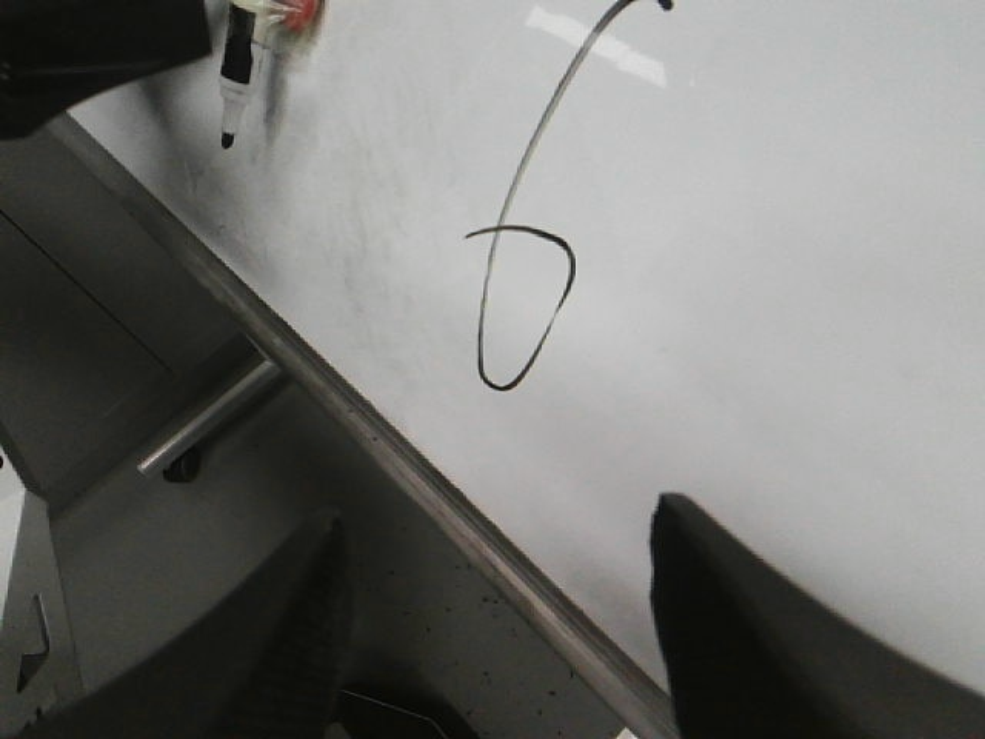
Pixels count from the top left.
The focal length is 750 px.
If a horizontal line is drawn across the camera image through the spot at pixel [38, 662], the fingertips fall above it.
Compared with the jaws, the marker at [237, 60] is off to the left.
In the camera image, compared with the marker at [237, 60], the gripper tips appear lower.
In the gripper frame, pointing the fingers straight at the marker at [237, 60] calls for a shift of 4.1 inches to the left and 2.9 inches up.
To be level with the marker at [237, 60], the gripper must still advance 9.3 inches.
